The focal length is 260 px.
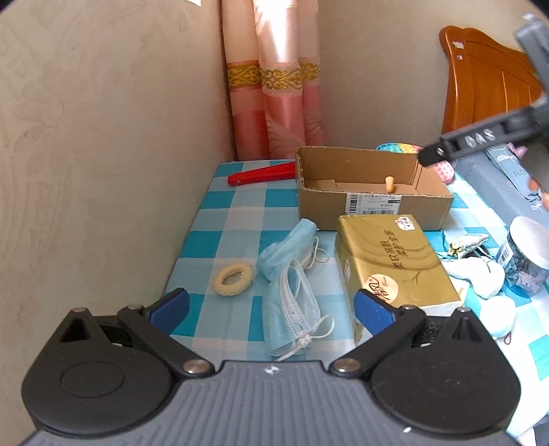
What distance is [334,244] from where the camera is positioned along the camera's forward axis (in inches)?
12.95

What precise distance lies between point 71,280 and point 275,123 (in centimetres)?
53.1

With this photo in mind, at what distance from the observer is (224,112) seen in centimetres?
57.0

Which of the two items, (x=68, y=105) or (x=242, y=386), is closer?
(x=242, y=386)

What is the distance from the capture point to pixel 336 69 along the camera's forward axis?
0.94 m

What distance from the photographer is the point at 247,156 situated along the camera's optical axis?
677 millimetres

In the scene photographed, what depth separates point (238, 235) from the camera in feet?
1.17

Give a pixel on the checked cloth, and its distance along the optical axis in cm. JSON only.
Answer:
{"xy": [219, 213], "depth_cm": 40.0}

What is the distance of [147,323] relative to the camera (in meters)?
0.08

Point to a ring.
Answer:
(234, 278)

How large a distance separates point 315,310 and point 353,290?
0.04 meters

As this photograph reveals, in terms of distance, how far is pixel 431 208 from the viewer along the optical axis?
30.7cm

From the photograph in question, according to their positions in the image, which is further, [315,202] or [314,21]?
[314,21]

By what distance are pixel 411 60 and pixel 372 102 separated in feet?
1.01

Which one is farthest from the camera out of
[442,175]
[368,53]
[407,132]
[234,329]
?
[407,132]

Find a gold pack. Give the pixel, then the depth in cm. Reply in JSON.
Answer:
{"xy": [394, 260], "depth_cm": 21.7}

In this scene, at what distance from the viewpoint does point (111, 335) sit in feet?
0.26

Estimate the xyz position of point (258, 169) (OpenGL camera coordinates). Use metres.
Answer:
(-0.024, 0.118, -0.480)

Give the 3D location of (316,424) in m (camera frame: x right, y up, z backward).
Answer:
(0.009, -0.037, -0.038)

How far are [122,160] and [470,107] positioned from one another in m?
1.29
